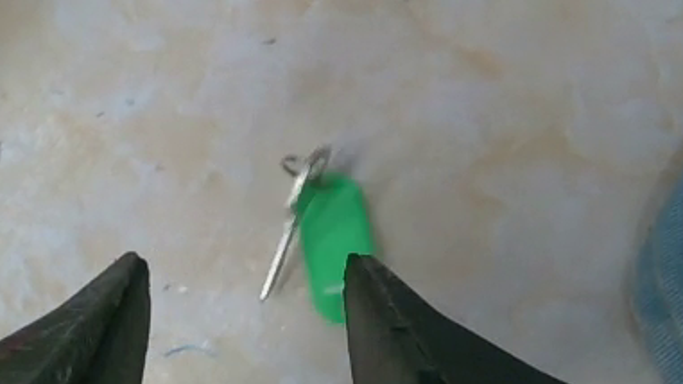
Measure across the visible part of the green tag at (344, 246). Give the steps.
Actual span ≈ 2.3 cm
Opposite edges: (303, 253), (372, 242)
Apparent span = √((372 - 303)² + (253 - 242)²) = 70 px
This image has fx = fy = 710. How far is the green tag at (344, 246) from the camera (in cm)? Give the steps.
Distance = focal length · actual span / apparent span = 710 · 2.3 / 70 = 23.3 cm
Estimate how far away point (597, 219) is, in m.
0.21
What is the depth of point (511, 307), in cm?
21.3
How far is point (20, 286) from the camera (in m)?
0.26
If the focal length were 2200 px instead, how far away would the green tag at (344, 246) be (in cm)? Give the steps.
Distance = focal length · actual span / apparent span = 2200 · 2.3 / 70 = 72.3 cm
